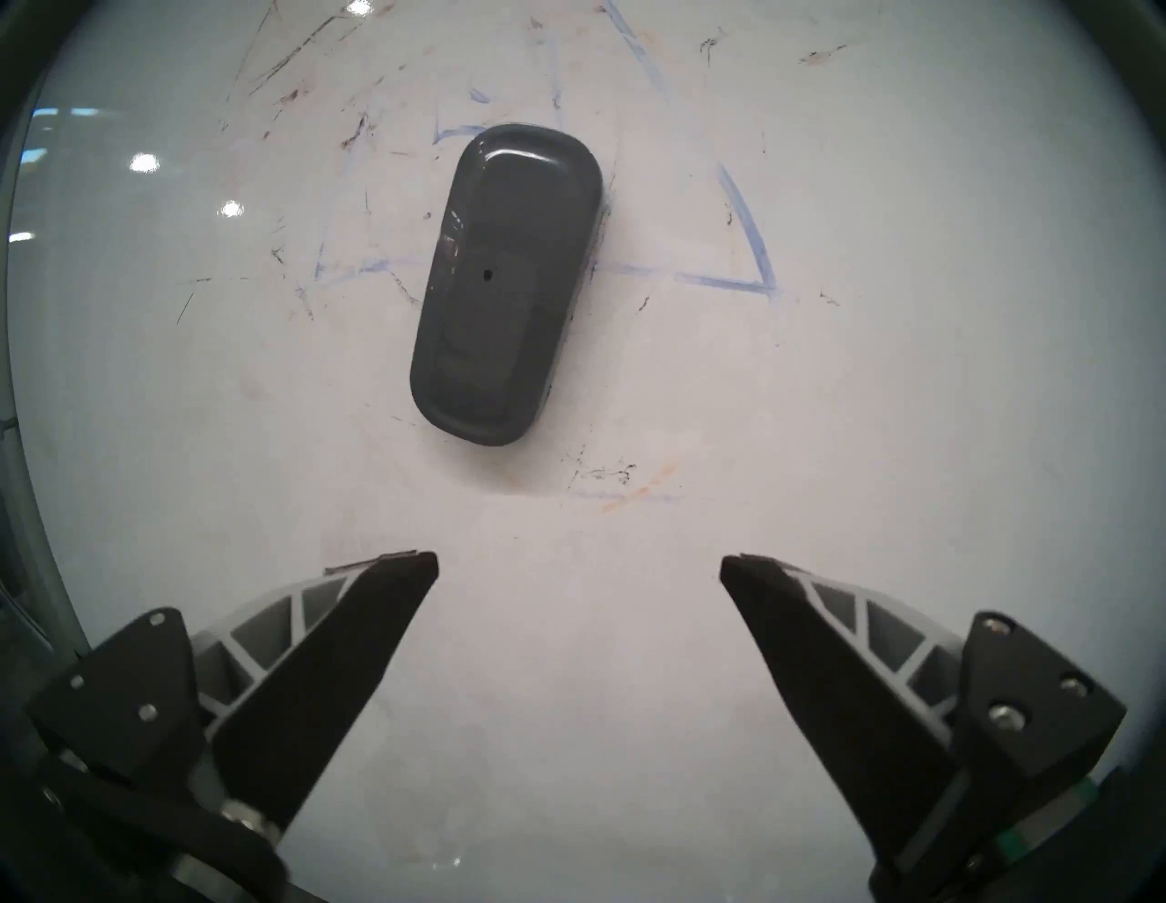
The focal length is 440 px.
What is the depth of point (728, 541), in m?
0.20
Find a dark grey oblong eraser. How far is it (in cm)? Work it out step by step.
Position in the image: (524, 205)
Opposite edges: (462, 438), (545, 127)
Size in pixels = sqrt((545 - 462)**2 + (438 - 127)**2) = 322 px
Actual size ~ 12.5 cm
Depth = focal length * actual size / size in pixels = 440 * 12.5 / 322 = 17.1 cm
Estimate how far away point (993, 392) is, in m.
0.16
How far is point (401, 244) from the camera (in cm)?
19.5
